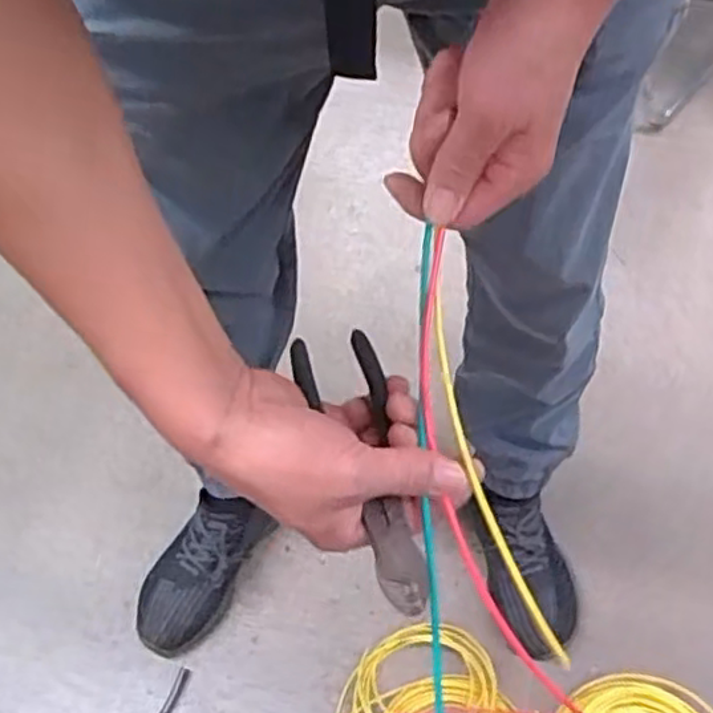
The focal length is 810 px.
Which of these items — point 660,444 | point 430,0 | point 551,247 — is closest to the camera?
point 430,0

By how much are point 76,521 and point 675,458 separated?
2.714 feet

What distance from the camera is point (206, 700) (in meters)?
0.95

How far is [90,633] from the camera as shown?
1004 millimetres

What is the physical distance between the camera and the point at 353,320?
4.349ft

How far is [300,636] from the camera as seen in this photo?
0.98 metres

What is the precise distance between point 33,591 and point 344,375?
533 millimetres

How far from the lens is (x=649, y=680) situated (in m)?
0.88

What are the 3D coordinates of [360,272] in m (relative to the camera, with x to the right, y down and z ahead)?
(0.009, -0.136, 1.366)

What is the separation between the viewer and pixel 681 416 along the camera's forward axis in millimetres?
1148

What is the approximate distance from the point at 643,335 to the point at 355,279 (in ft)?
1.54

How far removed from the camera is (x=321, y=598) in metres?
1.01

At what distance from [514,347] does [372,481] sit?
39.1cm

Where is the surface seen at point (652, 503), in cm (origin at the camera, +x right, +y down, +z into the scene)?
(39.9, 20.0, 106.1)

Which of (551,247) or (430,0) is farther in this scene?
(551,247)

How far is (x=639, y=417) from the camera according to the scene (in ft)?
3.77

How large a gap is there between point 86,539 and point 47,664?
165mm

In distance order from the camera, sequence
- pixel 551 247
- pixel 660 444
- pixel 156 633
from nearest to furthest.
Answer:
pixel 551 247, pixel 156 633, pixel 660 444

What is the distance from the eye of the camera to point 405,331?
49.91 inches

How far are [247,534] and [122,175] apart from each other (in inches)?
28.37

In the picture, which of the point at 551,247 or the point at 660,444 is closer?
the point at 551,247

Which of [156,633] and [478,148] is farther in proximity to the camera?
[156,633]

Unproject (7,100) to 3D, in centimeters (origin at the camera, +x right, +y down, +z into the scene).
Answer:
(-13.4, -9.7, 32.4)
